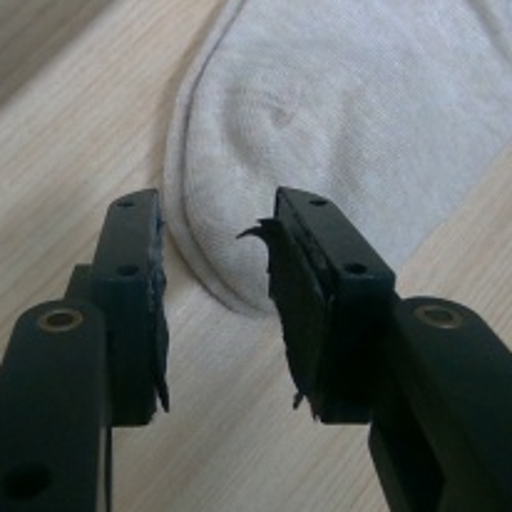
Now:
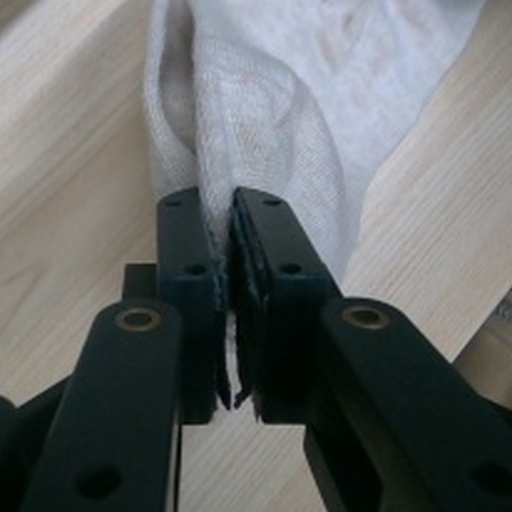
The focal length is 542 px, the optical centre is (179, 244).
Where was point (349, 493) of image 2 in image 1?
on the gripper
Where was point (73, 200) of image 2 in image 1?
hidden
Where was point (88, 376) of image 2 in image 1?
on the gripper
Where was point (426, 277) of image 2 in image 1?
out of view
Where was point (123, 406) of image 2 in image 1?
on the gripper
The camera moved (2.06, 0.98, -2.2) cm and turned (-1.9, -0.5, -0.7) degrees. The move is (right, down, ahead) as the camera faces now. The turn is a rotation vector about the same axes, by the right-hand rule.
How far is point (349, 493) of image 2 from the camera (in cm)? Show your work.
In image 1: it moves with the camera, so can't triangulate
Depth: about 6.8 cm
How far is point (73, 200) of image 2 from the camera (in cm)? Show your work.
In image 1: hidden, so can't triangulate
Depth: about 15.0 cm
